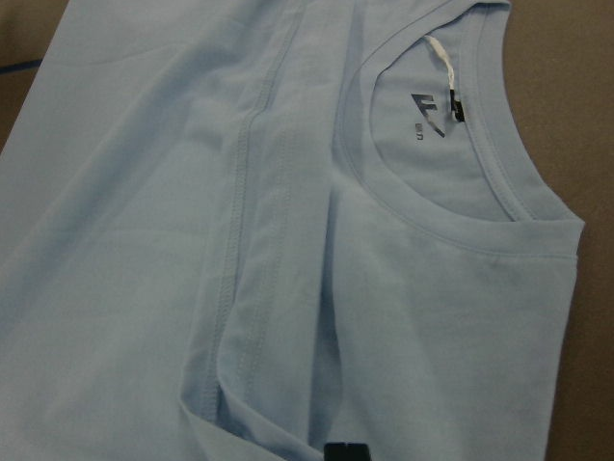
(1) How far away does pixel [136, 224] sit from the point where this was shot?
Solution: 28.2 cm
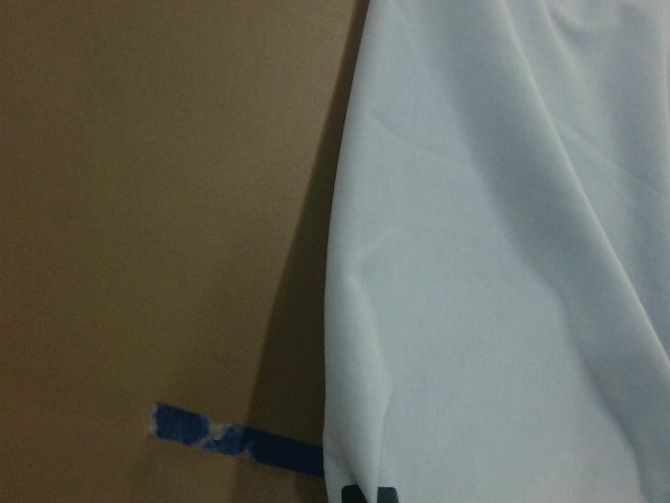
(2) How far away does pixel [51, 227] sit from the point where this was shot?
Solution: 14.1 cm
